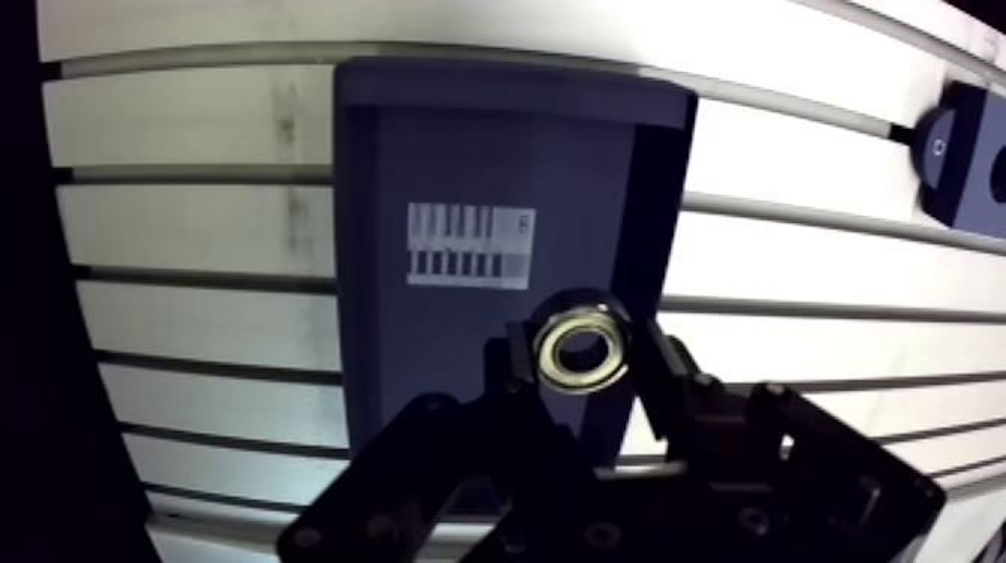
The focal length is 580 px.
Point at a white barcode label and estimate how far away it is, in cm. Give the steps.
Position in the image: (469, 244)
Edge pixels: (406, 243), (531, 249)
Size in the image = √((531 - 406)² + (249 - 243)²) = 125 px
Actual size ≈ 5.1 cm
Distance = focal length × actual size / size in the image = 580 × 5.1 / 125 = 23.7 cm
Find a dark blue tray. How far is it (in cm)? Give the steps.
Position in the image: (448, 163)
Edge pixels: (336, 255), (668, 255)
Size in the image = 668 - 336 = 332 px
Actual size ≈ 12.5 cm
Distance = focal length × actual size / size in the image = 580 × 12.5 / 332 = 21.8 cm
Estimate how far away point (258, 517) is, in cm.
31.6
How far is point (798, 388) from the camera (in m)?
0.289
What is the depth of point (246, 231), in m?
0.231
